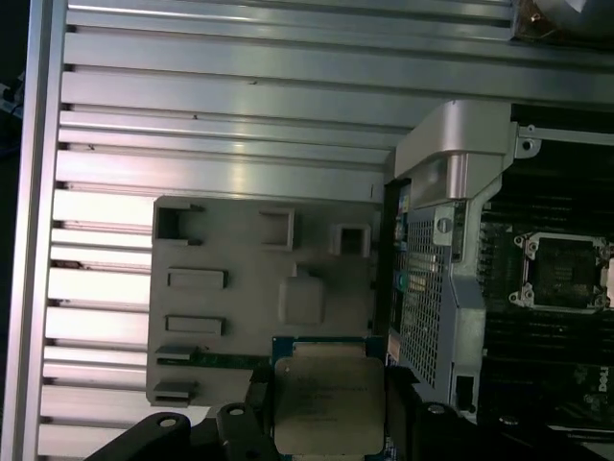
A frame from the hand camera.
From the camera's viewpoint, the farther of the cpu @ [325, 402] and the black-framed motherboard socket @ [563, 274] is the black-framed motherboard socket.
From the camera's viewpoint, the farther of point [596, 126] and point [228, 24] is point [228, 24].
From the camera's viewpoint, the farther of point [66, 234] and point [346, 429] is point [66, 234].
